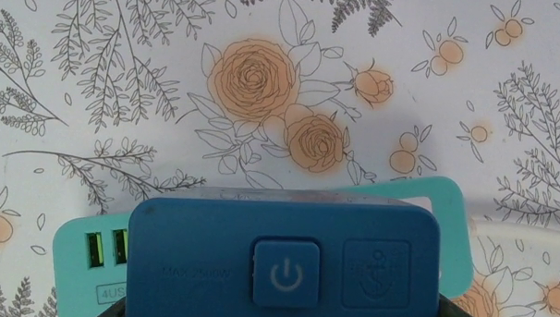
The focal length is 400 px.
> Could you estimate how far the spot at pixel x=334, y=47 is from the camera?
around 19.4 centimetres
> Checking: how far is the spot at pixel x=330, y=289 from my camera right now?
around 7.4 centimetres
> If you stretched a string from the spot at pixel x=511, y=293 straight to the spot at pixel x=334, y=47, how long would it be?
around 14.6 centimetres
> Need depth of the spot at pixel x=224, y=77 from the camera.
around 18.6 centimetres
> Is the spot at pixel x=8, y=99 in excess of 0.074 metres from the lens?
yes
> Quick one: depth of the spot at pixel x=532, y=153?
around 20.1 centimetres
